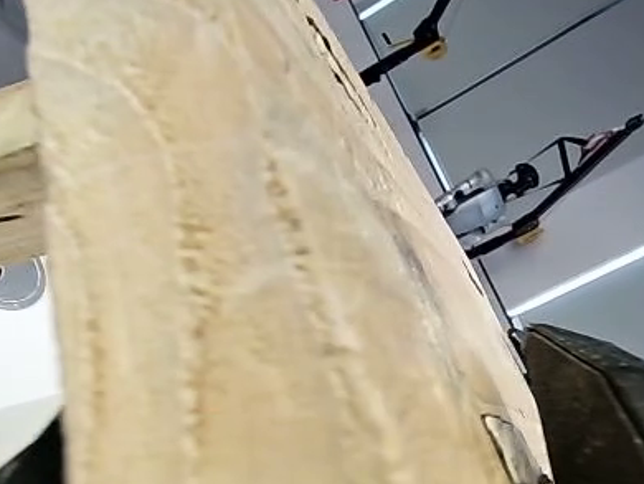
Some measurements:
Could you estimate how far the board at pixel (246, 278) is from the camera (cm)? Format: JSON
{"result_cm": 5.4}

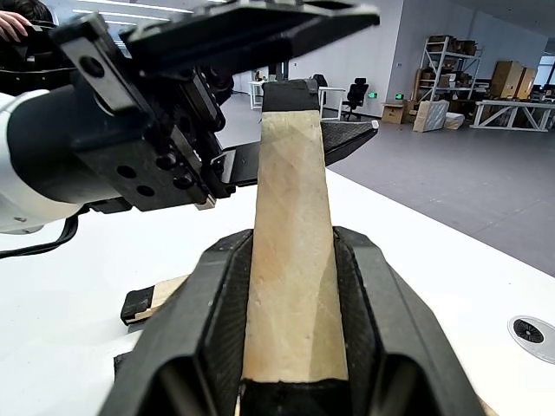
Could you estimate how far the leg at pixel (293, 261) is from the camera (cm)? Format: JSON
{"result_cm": 8.9}

